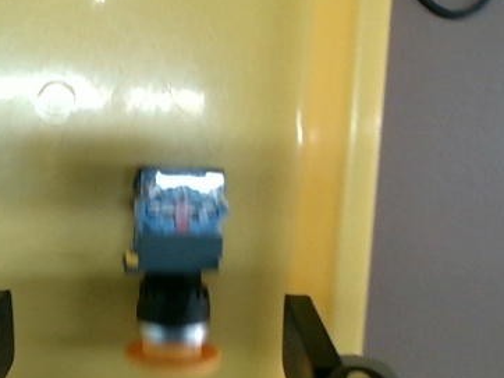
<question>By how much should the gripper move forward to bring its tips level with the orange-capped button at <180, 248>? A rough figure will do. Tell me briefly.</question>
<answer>About 42 millimetres along the axis.</answer>
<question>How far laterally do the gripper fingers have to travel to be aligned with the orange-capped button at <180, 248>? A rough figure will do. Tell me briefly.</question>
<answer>From here, 8 millimetres right.</answer>
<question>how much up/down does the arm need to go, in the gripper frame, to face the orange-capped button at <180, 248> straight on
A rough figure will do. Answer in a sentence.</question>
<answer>Nudge it 5 millimetres up.</answer>
